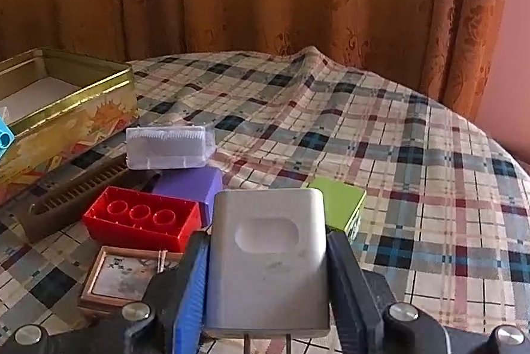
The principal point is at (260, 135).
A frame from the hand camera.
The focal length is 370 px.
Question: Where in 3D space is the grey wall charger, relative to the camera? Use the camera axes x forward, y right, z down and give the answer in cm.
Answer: [10.4, 0.1, 3.4]

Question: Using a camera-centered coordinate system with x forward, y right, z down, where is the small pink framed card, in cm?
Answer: [16.0, -7.1, 6.4]

